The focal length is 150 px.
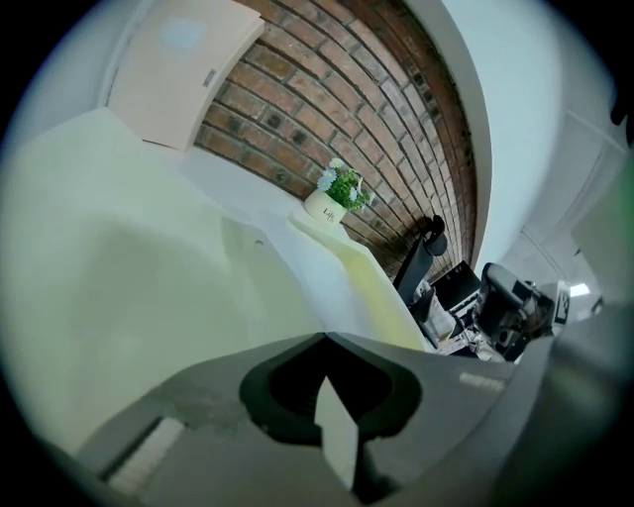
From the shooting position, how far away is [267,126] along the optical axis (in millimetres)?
293

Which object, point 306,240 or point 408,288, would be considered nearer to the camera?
point 306,240

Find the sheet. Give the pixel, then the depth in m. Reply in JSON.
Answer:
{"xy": [228, 287], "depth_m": 0.140}

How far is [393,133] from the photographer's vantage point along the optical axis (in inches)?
14.42

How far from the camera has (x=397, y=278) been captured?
62.5 cm

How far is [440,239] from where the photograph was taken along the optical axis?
667 millimetres

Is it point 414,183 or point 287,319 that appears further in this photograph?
point 414,183

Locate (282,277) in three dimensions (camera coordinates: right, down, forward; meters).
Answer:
(-0.051, 0.029, 0.201)

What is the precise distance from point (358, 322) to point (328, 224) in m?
0.297

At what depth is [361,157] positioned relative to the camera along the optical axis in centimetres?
41.4

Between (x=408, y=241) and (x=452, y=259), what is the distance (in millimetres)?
1007

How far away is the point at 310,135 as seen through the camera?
13.23 inches

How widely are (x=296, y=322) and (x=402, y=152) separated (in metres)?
0.599

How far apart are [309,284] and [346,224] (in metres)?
0.436

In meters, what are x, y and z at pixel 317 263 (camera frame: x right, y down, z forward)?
(-0.005, 0.013, 0.277)

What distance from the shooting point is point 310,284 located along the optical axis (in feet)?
0.745

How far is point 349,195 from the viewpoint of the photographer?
1.197 feet

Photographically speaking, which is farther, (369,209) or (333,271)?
(369,209)
